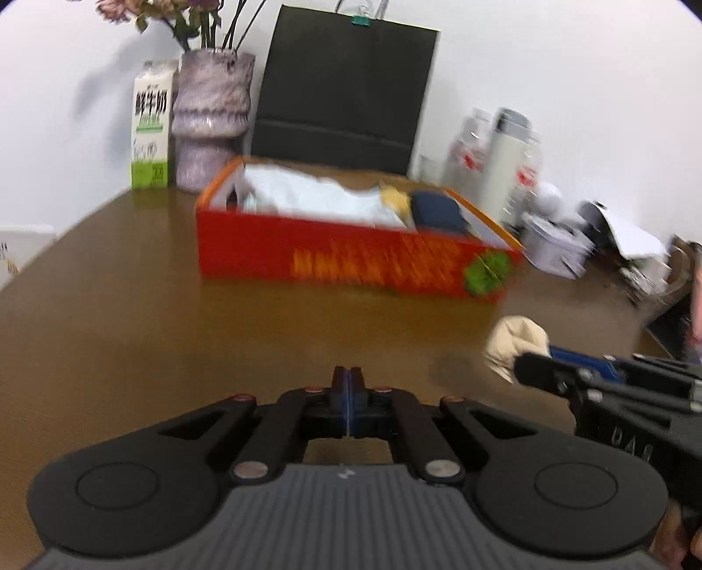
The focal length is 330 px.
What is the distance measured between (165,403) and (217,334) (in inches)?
2.78

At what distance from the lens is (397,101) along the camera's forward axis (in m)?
0.431

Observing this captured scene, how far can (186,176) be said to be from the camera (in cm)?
46.7

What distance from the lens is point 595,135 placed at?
0.543 meters

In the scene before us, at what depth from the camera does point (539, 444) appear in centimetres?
6.1

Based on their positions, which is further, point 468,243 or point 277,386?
point 468,243

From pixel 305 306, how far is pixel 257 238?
0.070 meters

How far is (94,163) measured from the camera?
0.512 meters

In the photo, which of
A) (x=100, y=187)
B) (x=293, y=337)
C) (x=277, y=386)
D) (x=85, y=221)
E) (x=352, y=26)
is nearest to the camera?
(x=277, y=386)

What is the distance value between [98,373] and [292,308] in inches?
6.42

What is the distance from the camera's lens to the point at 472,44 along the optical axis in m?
0.456

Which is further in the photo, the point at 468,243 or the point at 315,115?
the point at 315,115

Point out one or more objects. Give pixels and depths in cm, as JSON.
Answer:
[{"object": "red cardboard box", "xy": [306, 259], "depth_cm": 28.0}]

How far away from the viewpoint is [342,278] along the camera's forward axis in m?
0.298

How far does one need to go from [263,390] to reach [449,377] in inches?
5.28

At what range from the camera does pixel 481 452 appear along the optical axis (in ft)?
0.213

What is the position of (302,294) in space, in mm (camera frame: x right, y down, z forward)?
(-42, 1, 288)

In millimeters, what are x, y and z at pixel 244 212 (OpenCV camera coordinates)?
(-84, -64, 246)
